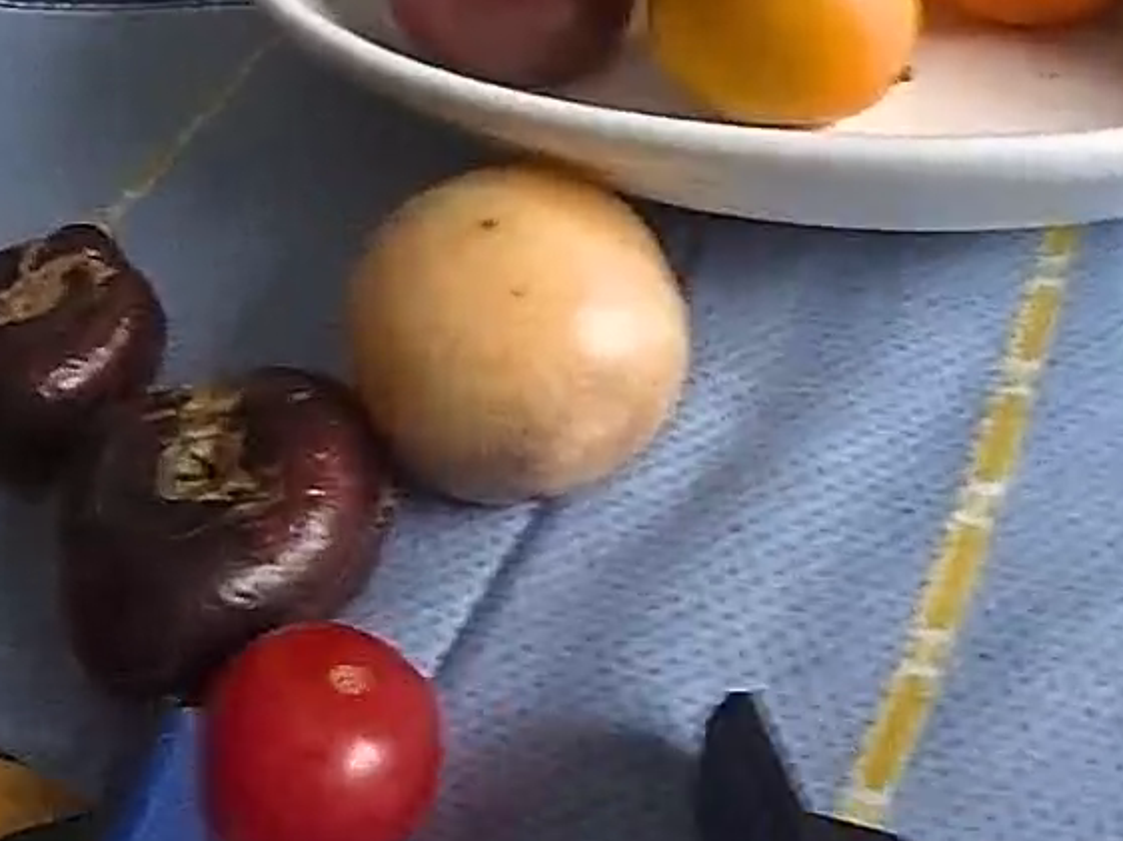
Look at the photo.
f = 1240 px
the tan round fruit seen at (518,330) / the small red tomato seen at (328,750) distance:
0.051 metres.
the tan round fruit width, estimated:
0.040 metres.
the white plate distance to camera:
0.134 metres.
